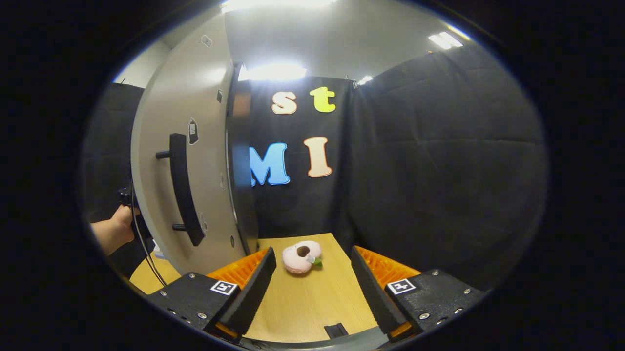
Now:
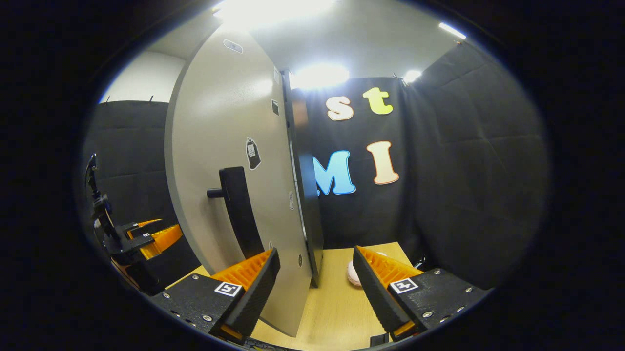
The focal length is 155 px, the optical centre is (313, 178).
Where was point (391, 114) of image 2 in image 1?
[333, 112]
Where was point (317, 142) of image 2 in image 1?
[256, 133]
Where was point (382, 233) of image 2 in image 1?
[315, 225]
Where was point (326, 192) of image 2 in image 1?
[261, 182]
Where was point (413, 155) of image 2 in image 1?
[349, 152]
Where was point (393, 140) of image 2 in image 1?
[330, 136]
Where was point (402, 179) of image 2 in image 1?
[335, 173]
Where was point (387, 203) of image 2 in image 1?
[320, 195]
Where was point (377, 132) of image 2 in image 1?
[316, 128]
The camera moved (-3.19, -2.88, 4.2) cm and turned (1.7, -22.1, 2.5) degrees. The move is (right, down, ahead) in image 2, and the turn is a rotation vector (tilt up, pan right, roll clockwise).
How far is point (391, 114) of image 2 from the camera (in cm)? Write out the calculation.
Match in image 1: (333, 112)
Lens distortion: too large to triangulate
Depth by eye ≈ 90.6 cm
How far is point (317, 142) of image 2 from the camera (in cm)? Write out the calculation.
Match in image 1: (256, 133)
Lens distortion: too large to triangulate
Depth by eye ≈ 102.4 cm
